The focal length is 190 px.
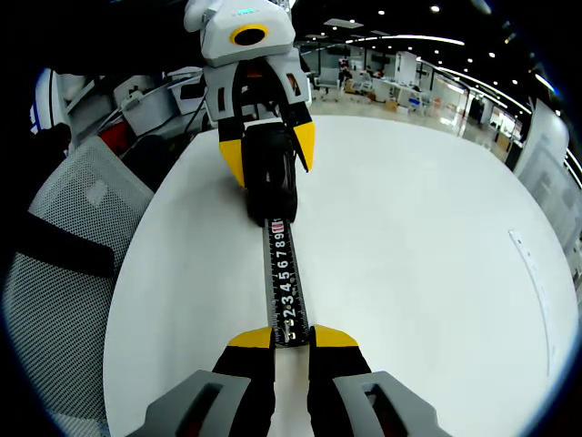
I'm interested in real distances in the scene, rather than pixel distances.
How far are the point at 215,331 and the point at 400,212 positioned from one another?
8.73 inches

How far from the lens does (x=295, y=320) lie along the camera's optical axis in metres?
0.119

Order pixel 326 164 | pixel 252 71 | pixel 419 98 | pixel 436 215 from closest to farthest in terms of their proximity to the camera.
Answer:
pixel 252 71 → pixel 436 215 → pixel 326 164 → pixel 419 98

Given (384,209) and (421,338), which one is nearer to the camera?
(421,338)

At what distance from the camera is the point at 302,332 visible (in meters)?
0.112

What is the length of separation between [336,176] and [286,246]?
0.132 m

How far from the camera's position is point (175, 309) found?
136 mm

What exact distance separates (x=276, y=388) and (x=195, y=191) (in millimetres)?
250

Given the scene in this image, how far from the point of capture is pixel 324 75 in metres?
2.943

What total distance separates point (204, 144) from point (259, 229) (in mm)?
307

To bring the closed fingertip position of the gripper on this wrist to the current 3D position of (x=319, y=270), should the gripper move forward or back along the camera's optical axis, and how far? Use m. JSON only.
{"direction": "forward", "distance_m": 0.033}

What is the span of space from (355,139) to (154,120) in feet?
4.172

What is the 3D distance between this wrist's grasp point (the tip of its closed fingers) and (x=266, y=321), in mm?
25

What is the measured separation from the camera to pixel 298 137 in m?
0.167

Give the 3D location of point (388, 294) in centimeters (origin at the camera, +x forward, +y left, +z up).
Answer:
(14.0, -7.9, -5.1)

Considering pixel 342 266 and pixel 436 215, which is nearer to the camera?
pixel 342 266

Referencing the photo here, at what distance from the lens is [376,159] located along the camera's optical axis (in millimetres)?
276

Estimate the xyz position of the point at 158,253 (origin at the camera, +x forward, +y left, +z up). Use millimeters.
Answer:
(174, 148, -22)

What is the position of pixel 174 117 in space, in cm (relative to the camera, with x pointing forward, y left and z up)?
(97.0, 82.2, 79.7)

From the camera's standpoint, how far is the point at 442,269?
148 millimetres

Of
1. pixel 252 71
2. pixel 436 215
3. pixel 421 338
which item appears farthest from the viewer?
pixel 436 215

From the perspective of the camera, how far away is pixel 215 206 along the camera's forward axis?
0.218 metres

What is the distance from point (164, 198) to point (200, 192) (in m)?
0.066

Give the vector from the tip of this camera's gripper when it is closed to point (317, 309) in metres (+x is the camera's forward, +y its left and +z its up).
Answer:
(0.012, -0.015, 0.004)

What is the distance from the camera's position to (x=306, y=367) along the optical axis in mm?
109

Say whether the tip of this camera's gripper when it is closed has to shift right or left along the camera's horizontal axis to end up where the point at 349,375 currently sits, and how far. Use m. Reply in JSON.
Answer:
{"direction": "right", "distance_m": 0.017}

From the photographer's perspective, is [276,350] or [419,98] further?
[419,98]
